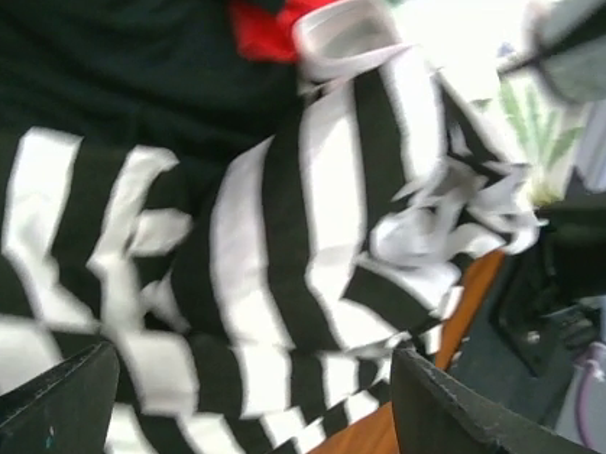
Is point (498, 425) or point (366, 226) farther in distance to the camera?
point (366, 226)

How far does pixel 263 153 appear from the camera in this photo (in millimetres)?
218

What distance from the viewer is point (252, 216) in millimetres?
208

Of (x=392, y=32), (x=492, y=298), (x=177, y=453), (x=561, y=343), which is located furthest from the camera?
(x=561, y=343)

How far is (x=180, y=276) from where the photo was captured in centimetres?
21.8

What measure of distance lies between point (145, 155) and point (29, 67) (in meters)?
0.05

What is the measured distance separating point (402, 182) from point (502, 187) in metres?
0.13

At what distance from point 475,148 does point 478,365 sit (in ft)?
0.51

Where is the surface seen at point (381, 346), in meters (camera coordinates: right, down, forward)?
(0.036, 0.055, 0.259)

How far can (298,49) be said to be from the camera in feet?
0.98

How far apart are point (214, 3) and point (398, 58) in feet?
0.34

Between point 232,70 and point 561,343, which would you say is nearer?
point 232,70

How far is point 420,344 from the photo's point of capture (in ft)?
1.01

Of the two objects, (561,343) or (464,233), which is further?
(561,343)

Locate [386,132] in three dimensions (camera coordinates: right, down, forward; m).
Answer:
(0.030, -0.033, 0.204)

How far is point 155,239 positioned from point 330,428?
0.14 m

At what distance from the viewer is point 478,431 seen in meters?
0.09

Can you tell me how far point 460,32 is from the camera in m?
0.45

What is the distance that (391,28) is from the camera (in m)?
0.30

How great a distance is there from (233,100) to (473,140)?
14.4cm

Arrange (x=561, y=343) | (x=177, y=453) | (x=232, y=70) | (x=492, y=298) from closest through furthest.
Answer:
(x=177, y=453) → (x=232, y=70) → (x=492, y=298) → (x=561, y=343)

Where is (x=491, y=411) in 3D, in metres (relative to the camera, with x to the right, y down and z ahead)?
(0.033, 0.032, 0.098)

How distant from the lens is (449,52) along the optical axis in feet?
1.41
